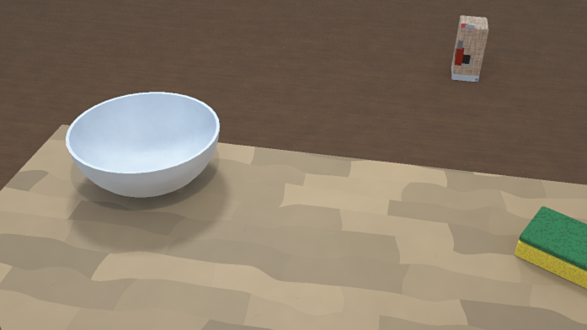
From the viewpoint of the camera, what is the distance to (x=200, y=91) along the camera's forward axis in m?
2.317

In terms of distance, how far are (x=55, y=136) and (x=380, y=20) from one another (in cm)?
235.1

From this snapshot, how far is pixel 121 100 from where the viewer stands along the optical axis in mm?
676

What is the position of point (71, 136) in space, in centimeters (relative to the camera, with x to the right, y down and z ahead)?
(-22.0, -2.8, 61.8)

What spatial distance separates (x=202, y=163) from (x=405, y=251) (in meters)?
0.211

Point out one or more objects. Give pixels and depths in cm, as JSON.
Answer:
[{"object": "sponge", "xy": [575, 251], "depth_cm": 53.3}, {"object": "bowl", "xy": [144, 142], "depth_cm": 68.9}]

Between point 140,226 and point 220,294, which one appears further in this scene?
point 140,226

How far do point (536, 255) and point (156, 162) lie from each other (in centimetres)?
39.5

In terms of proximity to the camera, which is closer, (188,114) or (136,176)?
(136,176)

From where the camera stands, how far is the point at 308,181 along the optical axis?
653mm

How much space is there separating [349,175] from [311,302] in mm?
184

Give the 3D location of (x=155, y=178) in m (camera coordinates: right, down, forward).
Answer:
(-0.127, 0.012, 0.573)

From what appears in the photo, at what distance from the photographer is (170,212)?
61.0cm

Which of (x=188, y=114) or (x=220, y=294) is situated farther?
(x=188, y=114)

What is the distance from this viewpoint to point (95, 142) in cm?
65.8

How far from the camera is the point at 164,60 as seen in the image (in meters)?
2.522

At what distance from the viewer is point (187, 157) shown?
67.4 centimetres

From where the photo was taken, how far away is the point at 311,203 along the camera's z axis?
62.3cm
